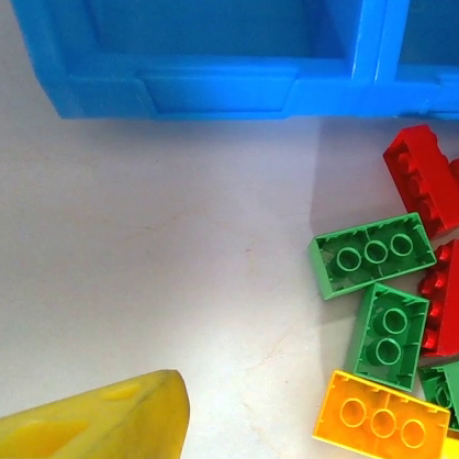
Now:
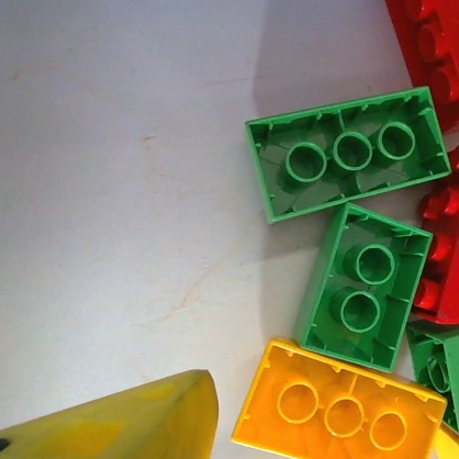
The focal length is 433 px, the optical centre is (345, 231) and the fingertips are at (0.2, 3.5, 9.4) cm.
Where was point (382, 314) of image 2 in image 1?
[402, 354]
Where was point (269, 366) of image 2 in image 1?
[334, 386]
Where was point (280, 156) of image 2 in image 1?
[329, 257]
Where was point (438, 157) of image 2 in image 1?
[427, 253]
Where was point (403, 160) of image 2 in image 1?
[406, 257]
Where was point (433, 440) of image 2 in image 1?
[443, 441]
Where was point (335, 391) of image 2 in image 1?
[376, 405]
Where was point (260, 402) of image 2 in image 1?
[329, 411]
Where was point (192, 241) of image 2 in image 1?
[276, 313]
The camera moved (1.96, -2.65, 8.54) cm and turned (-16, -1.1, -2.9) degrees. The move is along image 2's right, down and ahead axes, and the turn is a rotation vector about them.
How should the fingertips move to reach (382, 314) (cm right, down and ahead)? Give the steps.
Same point in image 1: (402, 354)
Lens distortion: small
Without the rotation = (402, 354) rotated by (16, 1.1, 2.9) degrees = (405, 233)
Disparity in y = 233 − 314 = -81 px
Pixels from centre = 233 − 231 = 2 px
Depth = (focal length × move down − pixels from centre × move ahead) / disparity = (433 × (-2.65) − 2 × 8.54) / (-81) = (-1147.45 − 17.08) / (-81) = -1164.53 / (-81) = 14.4 cm
Right of the camera = (x − centre x) × depth / focal length = (382 − 345) × 14.4 / 433 = 1.2 cm
Down from the camera = (y − centre y) × depth / focal length = (314 − 231) × 14.4 / 433 = 2.8 cm
From the fingertips = (right, down, depth) − fingertips = (1.2, 2.8, 14.4) − (0.2, 3.5, 9.4) = (1.0, -0.7, 5.0) cm
If I closed now, would that point be between the fingertips? no
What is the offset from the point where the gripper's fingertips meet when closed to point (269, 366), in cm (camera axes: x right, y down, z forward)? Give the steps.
Same point in image 1: (334, 386)
Lens distortion: small
Without the rotation = (334, 386) rotated by (16, 1.1, 2.9) degrees = (338, 258)
Disparity in y = 258 − 366 = -108 px
Pixels from centre = 258 − 231 = 27 px
Depth = (focal length × move down − pixels from centre × move ahead) / disparity = (433 × (-2.65) − 27 × 8.54) / (-108) = (-1147.45 − 230.58) / (-108) = -1378.03 / (-108) = 12.8 cm
Right of the camera = (x − centre x) × depth / focal length = (269 − 345) × 12.8 / 433 = -2.2 cm
Down from the camera = (y − centre y) × depth / focal length = (366 − 231) × 12.8 / 433 = 4.0 cm
From the fingertips = (right, down, depth) − fingertips = (-2.2, 4.0, 12.8) − (0.2, 3.5, 9.4) = (-2.4, 0.5, 3.4) cm
If I closed now, would that point be between the fingertips? no
